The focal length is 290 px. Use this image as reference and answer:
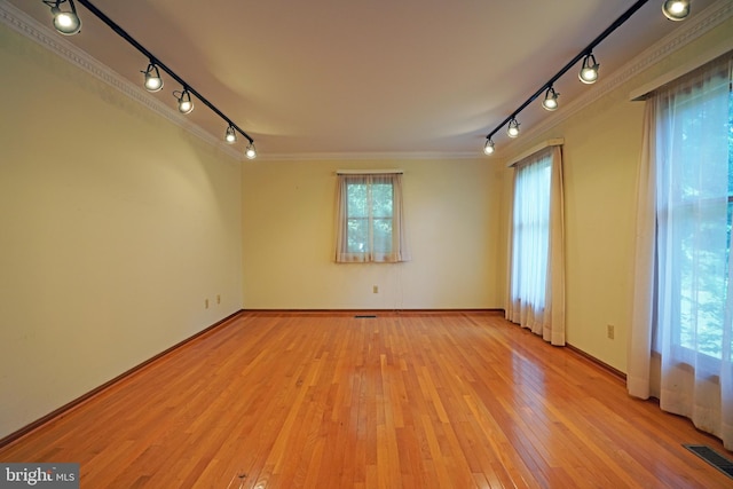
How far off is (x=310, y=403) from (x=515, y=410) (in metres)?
1.50

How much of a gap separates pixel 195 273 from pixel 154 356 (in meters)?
1.05

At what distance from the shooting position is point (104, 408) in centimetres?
212

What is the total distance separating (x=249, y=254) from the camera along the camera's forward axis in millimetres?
4945

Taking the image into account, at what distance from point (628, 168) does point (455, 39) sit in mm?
1834

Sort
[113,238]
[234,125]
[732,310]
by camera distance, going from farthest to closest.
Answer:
[234,125], [113,238], [732,310]

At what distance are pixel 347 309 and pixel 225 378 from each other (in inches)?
99.5

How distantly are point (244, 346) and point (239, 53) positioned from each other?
293 centimetres

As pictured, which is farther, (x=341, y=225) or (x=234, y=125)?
(x=341, y=225)

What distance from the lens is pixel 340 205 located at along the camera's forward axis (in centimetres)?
478

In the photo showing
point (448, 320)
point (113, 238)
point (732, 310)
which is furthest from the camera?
point (448, 320)

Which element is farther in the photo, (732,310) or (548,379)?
(548,379)

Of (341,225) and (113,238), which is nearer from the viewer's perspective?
(113,238)

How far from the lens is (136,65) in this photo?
2.34m

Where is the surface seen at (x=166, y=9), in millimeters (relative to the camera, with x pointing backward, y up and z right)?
(-1739, 1413, -1203)

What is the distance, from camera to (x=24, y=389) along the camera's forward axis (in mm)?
1823

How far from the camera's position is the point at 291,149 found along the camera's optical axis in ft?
14.9

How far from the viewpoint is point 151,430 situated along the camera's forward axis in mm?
1881

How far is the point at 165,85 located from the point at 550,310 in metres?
4.61

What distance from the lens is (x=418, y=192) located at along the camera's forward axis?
4.84m

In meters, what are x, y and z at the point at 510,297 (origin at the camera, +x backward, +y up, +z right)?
(-4.32, -0.79, 2.15)

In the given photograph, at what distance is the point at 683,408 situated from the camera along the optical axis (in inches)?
77.6

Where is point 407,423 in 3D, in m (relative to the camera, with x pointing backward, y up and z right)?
(-1.93, -1.19, 0.27)
